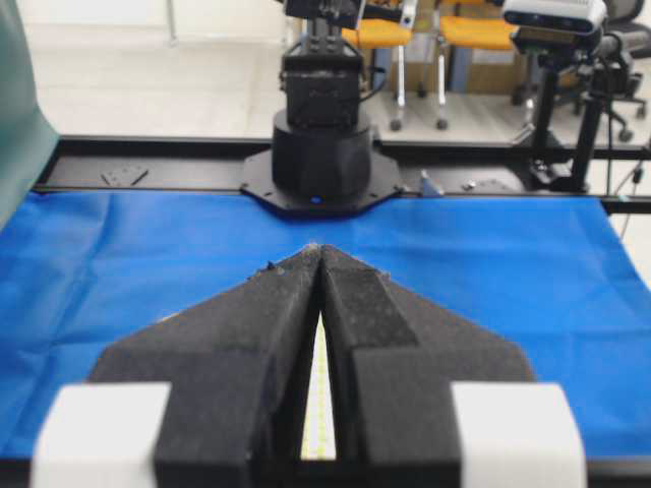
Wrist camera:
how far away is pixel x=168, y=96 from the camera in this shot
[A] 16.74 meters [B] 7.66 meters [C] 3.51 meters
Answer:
[C]
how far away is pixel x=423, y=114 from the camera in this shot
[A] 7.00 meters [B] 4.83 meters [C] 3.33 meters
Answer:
[C]
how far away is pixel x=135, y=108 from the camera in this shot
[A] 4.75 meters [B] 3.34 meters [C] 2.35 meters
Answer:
[B]
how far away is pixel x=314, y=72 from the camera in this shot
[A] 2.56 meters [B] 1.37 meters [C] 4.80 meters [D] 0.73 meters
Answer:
[D]
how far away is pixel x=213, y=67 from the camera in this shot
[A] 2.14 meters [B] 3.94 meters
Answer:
[B]
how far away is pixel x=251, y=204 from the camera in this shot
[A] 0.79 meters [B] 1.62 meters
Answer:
[A]
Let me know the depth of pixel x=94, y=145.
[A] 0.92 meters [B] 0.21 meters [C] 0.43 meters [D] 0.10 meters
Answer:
[A]
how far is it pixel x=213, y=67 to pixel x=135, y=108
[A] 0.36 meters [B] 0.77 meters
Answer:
[B]
